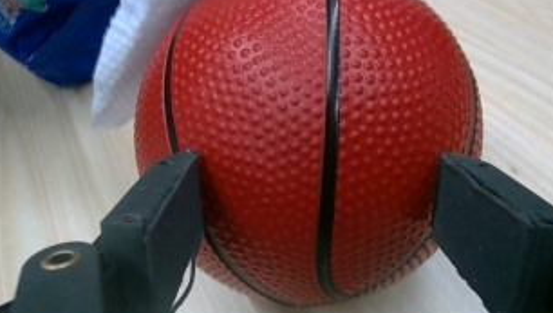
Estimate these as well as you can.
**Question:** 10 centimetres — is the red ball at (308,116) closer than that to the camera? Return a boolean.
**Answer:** true

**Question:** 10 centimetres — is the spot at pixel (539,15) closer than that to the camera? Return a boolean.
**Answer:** false

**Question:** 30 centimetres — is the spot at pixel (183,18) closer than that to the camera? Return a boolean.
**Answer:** true

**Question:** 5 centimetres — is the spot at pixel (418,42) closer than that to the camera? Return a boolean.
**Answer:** false

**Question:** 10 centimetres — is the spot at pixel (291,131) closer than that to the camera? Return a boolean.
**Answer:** true

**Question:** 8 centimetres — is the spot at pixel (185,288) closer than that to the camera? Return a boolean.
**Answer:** false

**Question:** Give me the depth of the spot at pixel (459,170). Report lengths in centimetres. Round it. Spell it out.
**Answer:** eight centimetres

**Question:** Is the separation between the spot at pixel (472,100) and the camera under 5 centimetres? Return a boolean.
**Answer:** false

